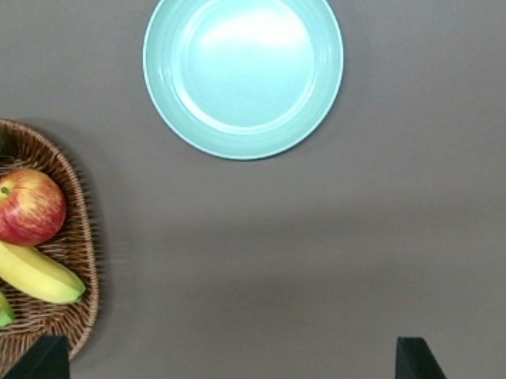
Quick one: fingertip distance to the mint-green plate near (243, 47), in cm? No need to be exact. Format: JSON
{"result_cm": 42}

